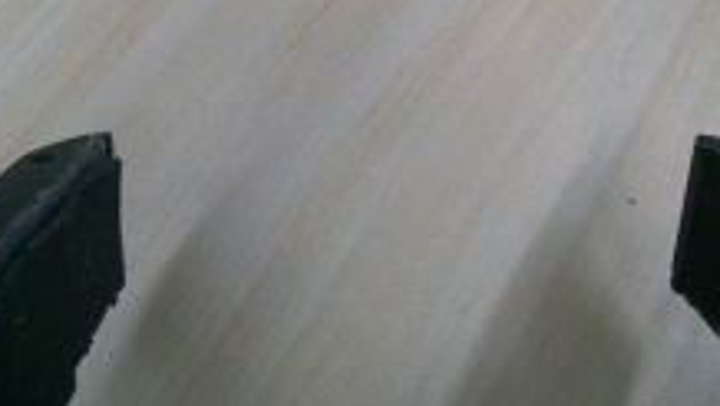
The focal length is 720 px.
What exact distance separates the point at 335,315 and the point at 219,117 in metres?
0.040

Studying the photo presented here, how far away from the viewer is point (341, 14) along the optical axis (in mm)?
131

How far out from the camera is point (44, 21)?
0.129m

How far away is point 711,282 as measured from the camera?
92mm

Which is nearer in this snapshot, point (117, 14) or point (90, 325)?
point (90, 325)

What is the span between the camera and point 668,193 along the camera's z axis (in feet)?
0.405

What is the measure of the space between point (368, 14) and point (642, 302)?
6.8 centimetres

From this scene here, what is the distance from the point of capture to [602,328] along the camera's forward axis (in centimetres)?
11.7

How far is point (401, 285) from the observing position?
0.386ft

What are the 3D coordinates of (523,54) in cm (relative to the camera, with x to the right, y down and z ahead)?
(3.0, -2.7, 13.0)

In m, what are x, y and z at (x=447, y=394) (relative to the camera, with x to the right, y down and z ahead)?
(0.013, 0.029, 0.113)

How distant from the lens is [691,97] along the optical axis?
129 millimetres

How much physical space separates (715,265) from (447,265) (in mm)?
41

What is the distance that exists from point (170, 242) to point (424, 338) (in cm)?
4.4

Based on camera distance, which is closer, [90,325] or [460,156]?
[90,325]

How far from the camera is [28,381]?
0.070 metres

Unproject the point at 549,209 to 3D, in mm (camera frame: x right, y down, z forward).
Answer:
(32, 1, 122)

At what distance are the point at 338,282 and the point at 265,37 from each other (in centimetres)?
4.7

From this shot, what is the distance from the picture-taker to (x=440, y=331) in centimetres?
11.6

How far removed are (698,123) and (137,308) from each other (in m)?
0.101
